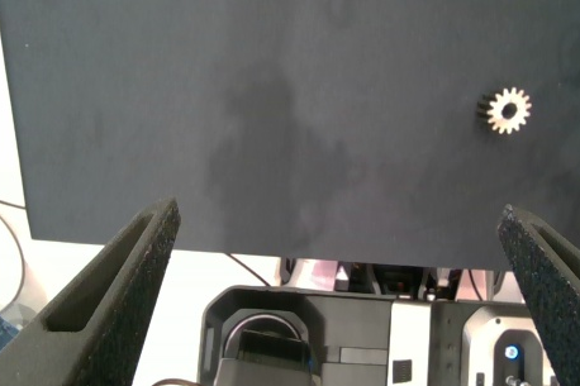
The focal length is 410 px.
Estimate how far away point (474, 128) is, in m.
0.408
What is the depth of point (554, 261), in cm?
9.7
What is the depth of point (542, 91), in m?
0.399
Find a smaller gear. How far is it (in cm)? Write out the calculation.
Pixel: (503, 108)
Edges: (483, 118), (530, 104)
Apparent size = √((530 − 483)² + (118 − 104)²) = 49 px
True size ≈ 4.3 cm
Depth = focal length × true size ÷ apparent size = 410 × 4.3 ÷ 49 = 36.0 cm
